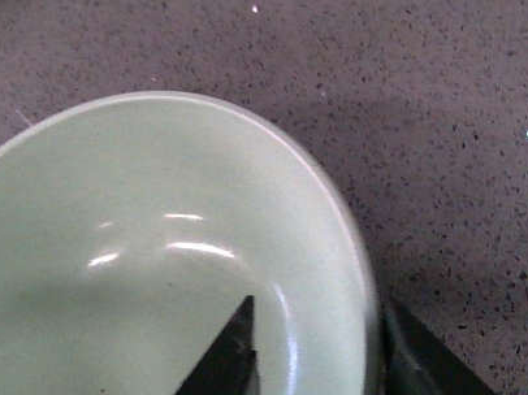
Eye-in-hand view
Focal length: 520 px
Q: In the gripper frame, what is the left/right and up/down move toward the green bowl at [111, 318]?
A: Shift 5.8 cm to the left and 5.0 cm down.
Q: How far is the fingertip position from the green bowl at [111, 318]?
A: I estimate 9.1 cm.
